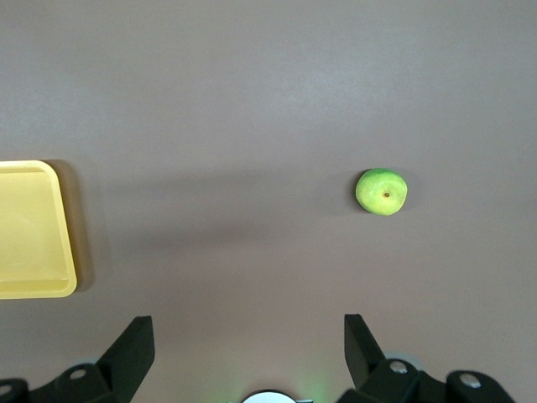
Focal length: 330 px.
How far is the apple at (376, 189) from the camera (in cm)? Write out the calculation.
Actual size ≈ 8.0 cm
Edge pixels: (357, 183), (404, 199)
Size in pixels = √((404 - 357)² + (199 - 183)²) = 50 px
Depth = focal length · actual size / size in pixels = 330 · 8.0 / 50 = 52.8 cm
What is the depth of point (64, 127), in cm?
57.3
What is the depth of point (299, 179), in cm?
58.9
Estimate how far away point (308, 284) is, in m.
0.64
